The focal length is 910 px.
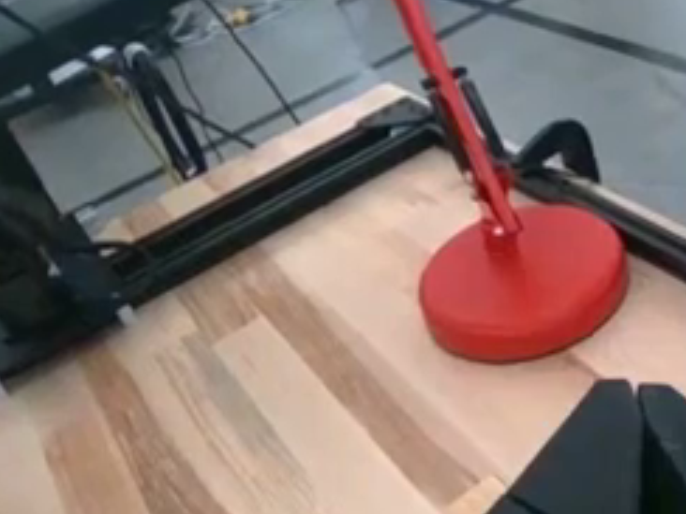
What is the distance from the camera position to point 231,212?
2.805 ft

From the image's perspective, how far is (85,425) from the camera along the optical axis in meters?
0.686

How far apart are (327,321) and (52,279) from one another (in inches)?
9.08

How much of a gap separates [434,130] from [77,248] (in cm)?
32.0

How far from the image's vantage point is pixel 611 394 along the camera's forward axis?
0.095 m

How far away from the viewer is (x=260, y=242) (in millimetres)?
817

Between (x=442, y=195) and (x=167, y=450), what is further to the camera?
(x=442, y=195)

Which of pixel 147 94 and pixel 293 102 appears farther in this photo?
pixel 293 102

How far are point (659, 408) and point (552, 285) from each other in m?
0.508

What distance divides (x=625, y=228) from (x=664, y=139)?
1.880 metres

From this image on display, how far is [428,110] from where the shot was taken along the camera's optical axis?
88.5 cm

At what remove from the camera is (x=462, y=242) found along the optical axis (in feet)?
2.163

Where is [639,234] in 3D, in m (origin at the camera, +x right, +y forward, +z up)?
(0.209, 0.621, 0.016)

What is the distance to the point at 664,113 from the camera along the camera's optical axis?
2470 millimetres

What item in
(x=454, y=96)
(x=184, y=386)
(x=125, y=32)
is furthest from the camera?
(x=125, y=32)

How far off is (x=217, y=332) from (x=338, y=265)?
0.343 ft

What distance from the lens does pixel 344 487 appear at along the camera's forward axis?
1.787ft

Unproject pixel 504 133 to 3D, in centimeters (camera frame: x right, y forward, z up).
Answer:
(48.1, 268.0, 36.8)

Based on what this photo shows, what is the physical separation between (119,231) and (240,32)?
3313 mm

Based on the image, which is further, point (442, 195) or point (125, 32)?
point (125, 32)

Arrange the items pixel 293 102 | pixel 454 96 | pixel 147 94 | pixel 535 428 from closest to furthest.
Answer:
pixel 535 428 < pixel 454 96 < pixel 147 94 < pixel 293 102

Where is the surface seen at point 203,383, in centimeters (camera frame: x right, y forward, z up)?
(-9.4, 68.1, -9.0)

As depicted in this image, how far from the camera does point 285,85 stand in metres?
3.490
